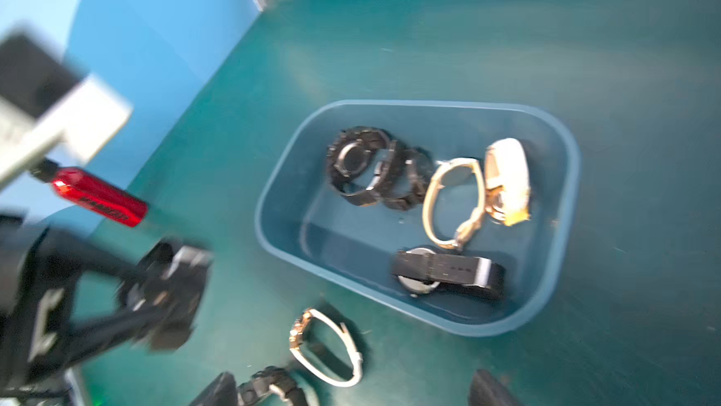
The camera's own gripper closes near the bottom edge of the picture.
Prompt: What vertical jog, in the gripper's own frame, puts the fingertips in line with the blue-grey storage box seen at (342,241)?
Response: 4.5 centimetres down.

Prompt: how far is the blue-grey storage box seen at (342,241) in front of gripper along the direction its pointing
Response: 20.0 centimetres.

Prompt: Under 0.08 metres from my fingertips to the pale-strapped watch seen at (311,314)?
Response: No.

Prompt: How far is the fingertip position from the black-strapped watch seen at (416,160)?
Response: 20.8 centimetres.

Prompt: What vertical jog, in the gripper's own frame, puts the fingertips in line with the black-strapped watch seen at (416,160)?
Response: 3.4 centimetres up.

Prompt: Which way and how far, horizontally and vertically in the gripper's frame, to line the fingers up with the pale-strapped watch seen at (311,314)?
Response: 3.3 centimetres left, then 8.8 centimetres down.

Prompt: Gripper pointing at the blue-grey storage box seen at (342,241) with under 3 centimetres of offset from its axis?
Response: No.

